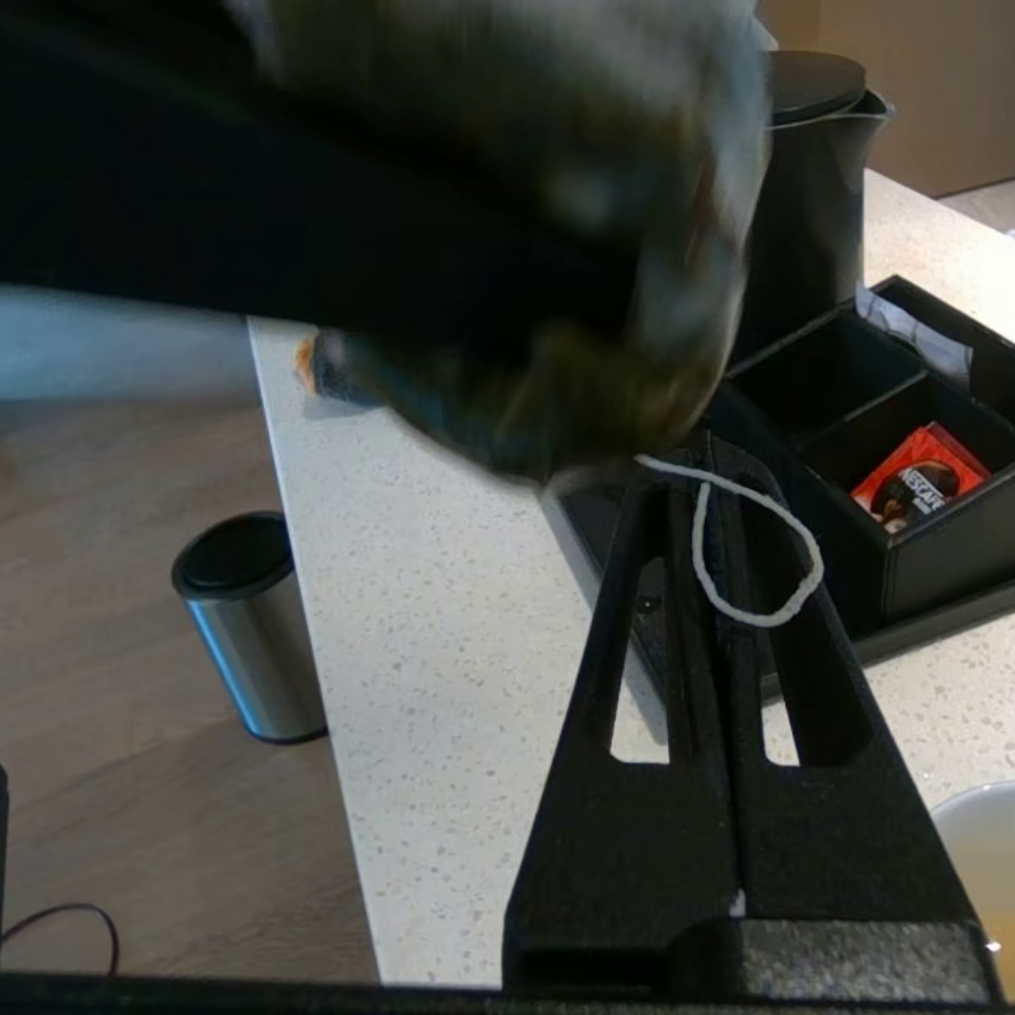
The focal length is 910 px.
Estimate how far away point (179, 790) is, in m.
1.431
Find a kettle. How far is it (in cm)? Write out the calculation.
Pixel: (812, 185)
Edges: (801, 328), (836, 56)
Size in pixels = √((836 − 801)² + (328 − 56)²) = 274 px
Physical size ≈ 14.8 cm
Depth = focal length × physical size / size in pixels = 910 × 14.8 / 274 = 49.2 cm
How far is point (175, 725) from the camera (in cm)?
153.6
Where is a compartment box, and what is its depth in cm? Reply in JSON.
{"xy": [960, 465], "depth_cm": 42.7}
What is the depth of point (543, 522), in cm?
52.6
